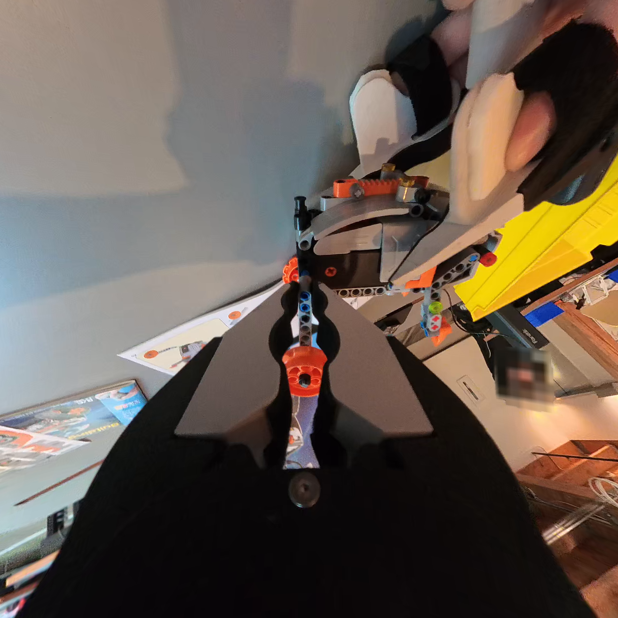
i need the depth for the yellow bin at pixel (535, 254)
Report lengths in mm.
About 246 mm from the camera.
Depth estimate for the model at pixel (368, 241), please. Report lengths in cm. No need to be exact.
The camera is 14 cm from the model at pixel (368, 241).
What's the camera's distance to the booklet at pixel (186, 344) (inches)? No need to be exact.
About 11 in.
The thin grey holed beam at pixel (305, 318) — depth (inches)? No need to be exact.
Close to 6 in.
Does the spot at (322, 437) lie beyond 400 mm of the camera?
No
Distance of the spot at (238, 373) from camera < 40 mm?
No
